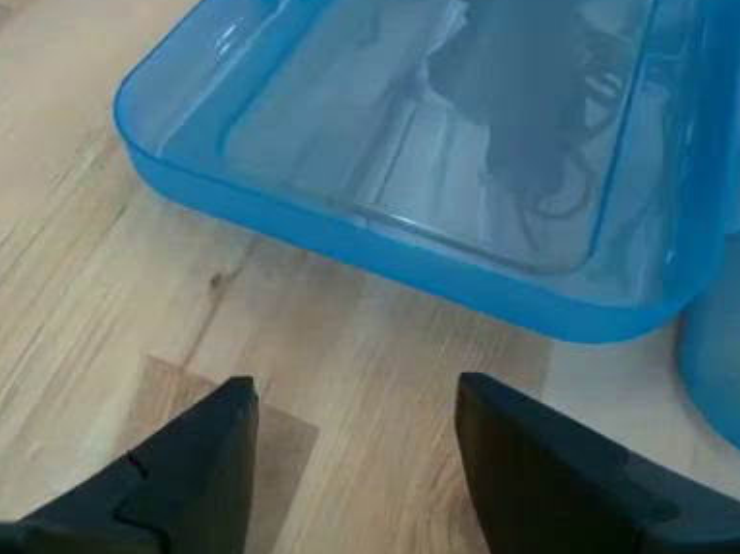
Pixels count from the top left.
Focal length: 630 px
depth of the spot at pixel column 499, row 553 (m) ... 0.091
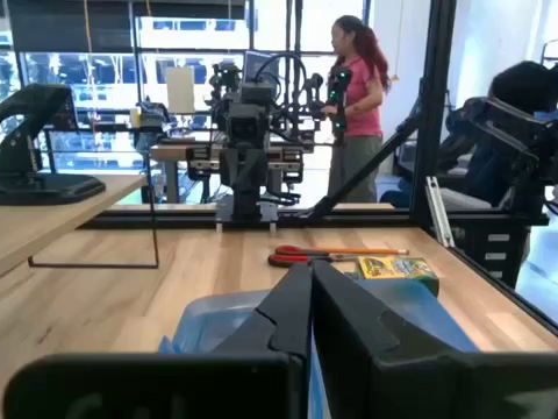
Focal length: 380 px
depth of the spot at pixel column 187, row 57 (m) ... 3.420
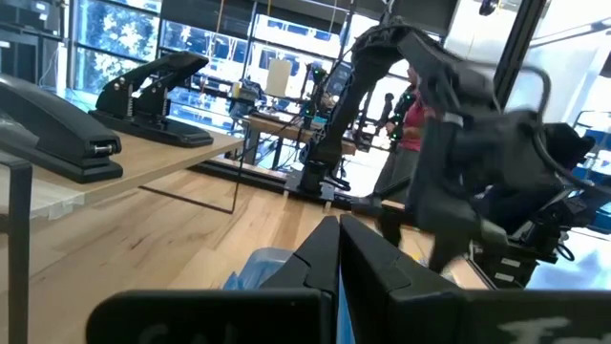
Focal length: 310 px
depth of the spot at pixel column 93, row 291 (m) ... 0.336
